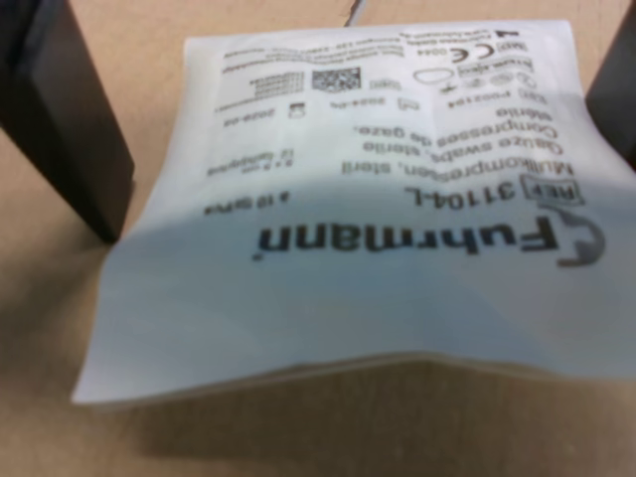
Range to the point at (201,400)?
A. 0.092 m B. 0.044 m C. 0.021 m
A
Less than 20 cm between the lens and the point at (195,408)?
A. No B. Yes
B
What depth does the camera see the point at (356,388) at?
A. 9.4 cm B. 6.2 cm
A
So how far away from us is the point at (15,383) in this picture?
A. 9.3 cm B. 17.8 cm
A
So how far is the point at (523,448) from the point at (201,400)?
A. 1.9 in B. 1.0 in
A
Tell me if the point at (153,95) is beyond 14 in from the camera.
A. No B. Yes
A
